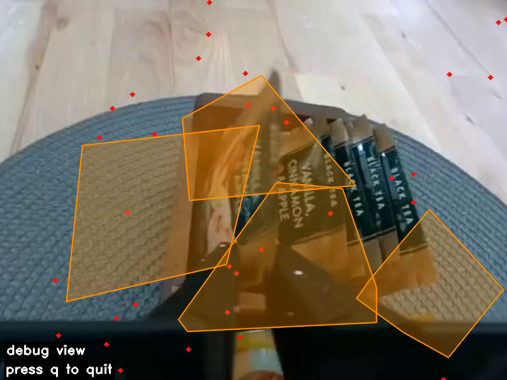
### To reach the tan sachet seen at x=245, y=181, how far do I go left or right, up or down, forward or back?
Should be 2 mm to the left, 23 mm up and 1 mm forward.

